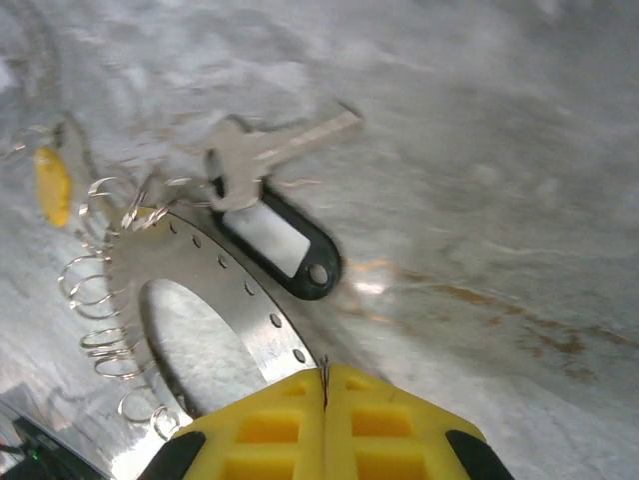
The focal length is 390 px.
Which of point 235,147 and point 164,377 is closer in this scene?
point 235,147

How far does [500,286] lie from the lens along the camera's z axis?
83mm

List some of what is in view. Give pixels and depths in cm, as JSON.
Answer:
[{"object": "white label", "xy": [282, 245], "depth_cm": 11.5}, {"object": "silver key", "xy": [270, 155], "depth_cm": 10.5}, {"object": "yellow tag", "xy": [52, 185], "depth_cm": 18.3}, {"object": "disc", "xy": [210, 290], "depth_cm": 12.9}]

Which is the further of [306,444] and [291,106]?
[291,106]

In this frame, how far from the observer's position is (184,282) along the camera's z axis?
0.452ft

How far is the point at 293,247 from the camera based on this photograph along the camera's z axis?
0.370 feet

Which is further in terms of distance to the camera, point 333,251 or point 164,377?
point 164,377

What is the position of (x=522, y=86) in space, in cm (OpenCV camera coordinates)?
(3.5, -2.7, 6.8)

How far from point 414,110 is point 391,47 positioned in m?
0.013

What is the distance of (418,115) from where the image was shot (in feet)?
0.262

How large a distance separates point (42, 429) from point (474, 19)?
551 mm

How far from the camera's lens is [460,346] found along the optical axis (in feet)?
0.307

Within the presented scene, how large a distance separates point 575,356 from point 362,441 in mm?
50

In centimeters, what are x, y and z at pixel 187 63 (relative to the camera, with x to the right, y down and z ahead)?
(-3.8, -5.0, 11.0)

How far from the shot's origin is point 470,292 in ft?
0.287

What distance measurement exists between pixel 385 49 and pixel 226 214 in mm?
70

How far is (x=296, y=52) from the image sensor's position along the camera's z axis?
90 mm

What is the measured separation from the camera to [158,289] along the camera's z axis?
0.545 ft
